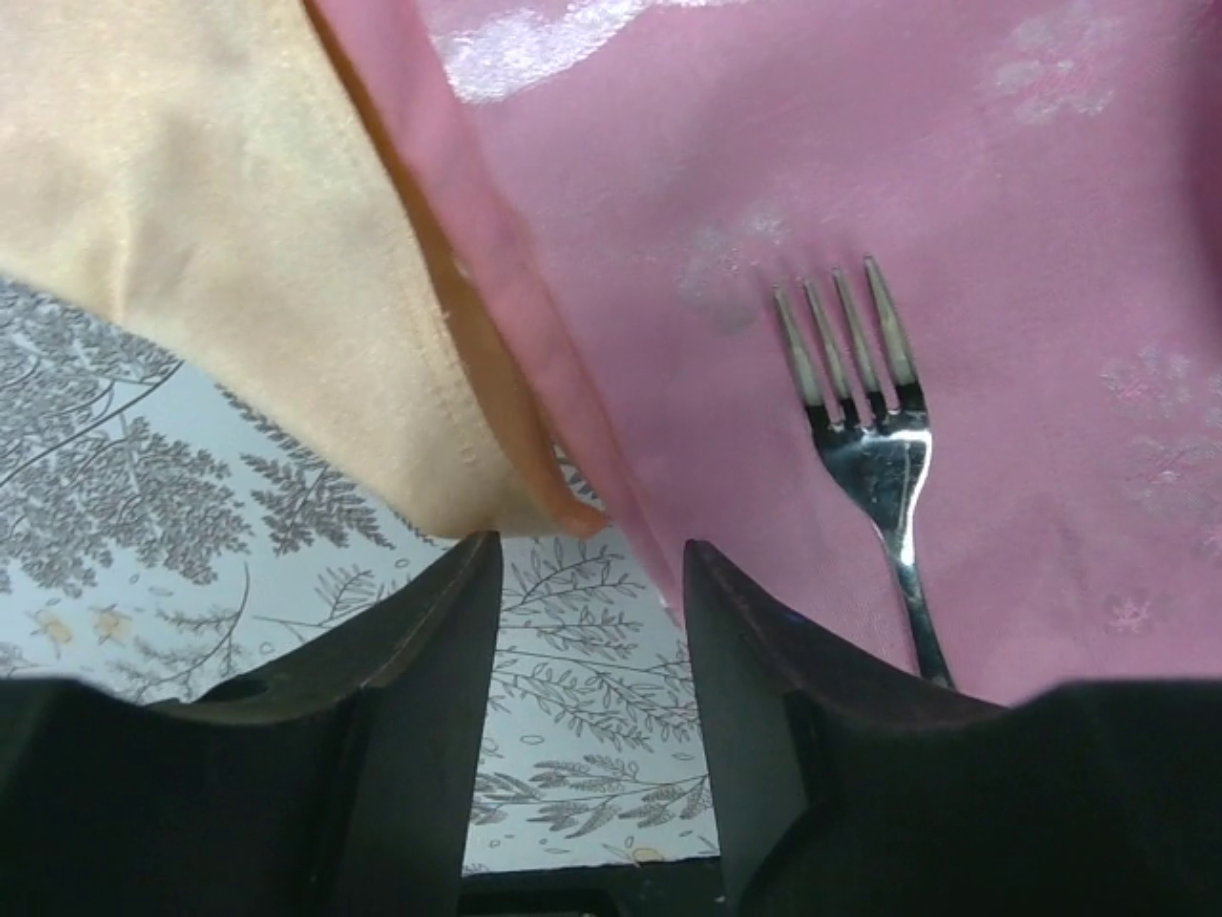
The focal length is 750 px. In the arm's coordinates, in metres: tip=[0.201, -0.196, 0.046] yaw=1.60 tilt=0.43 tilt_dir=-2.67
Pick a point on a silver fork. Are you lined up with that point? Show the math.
Silver fork: at (875, 457)
Where the gripper would land: (607, 508)
Gap right in the image ≈ 0.054 m
Gap up in the image ≈ 0.015 m
Image right, in the arm's axes = (cos(yaw), sin(yaw)) = (cos(1.60), sin(1.60)) = (-0.029, 1.000)
Image up, in the arm's axes = (-sin(yaw), cos(yaw)) = (-1.000, -0.029)
Move = gap right · image right + gap up · image up = 0.054 · (-0.029, 1.000) + 0.015 · (-1.000, -0.029) = (-0.017, 0.054) m
New position = tip + move = (0.201, -0.196) + (-0.017, 0.054) = (0.184, -0.142) m
Distance to move = √((-0.017)² + 0.054²) = 0.057 m
Lined up (within 0.02 m)? 0.057 ≥ 0.02, so no
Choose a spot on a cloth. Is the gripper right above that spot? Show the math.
Cloth: at (197, 186)
Where the gripper would land: (607, 508)
Gap right in the image ≈ -0.088 m
Gap up in the image ≈ 0.065 m
Image right, in the arm's axes = (cos(yaw), sin(yaw)) = (cos(1.60), sin(1.60)) = (-0.029, 1.000)
Image up, in the arm's axes = (-sin(yaw), cos(yaw)) = (-1.000, -0.029)
Move = gap right · image right + gap up · image up = -0.088 · (-0.029, 1.000) + 0.065 · (-1.000, -0.029) = (-0.062, -0.090) m
New position = tip + move = (0.201, -0.196) + (-0.062, -0.090) = (0.139, -0.286) m
Distance to move = √((-0.062)² + (-0.090)²) = 0.109 m
Lined up (within 0.02 m)? 0.109 ≥ 0.02, so no
